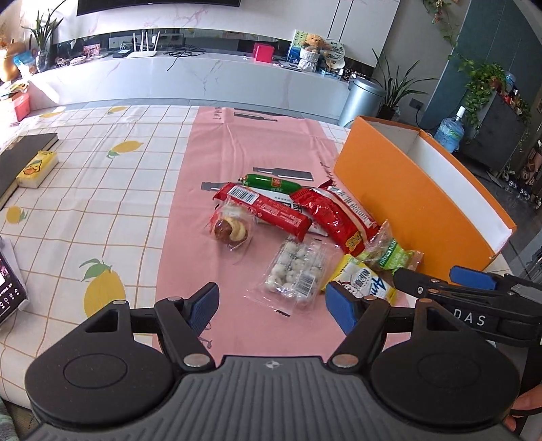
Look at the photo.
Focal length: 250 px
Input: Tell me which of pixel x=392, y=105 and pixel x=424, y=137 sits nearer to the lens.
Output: Pixel x=424, y=137.
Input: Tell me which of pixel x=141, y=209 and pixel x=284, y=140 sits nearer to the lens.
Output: Pixel x=141, y=209.
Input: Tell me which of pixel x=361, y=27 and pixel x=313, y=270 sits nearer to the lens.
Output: Pixel x=313, y=270.
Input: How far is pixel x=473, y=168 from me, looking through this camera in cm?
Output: 221.7 centimetres.
